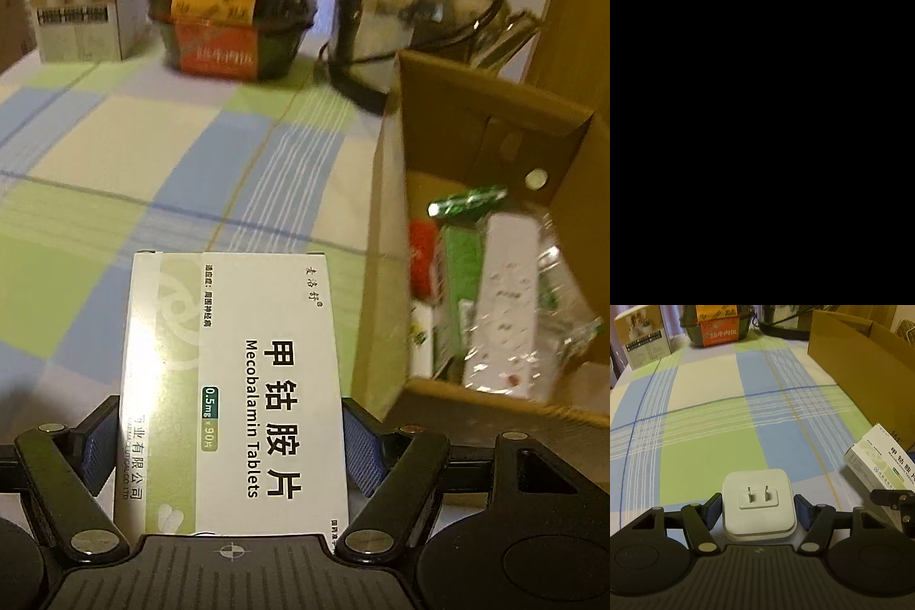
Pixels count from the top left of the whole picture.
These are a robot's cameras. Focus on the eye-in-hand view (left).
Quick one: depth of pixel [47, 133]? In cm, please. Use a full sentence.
Pixel [47, 133] is at a depth of 44 cm.
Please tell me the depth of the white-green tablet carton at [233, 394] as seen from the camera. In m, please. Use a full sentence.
Looking through the camera, the white-green tablet carton at [233, 394] is about 0.13 m away.
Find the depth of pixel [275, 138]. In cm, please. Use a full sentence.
In this image, the depth of pixel [275, 138] is roughly 48 cm.
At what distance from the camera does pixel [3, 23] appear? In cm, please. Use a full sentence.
Looking through the camera, pixel [3, 23] is about 100 cm away.
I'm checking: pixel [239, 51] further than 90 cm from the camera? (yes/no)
No.
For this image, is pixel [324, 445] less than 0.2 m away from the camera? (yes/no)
Yes.
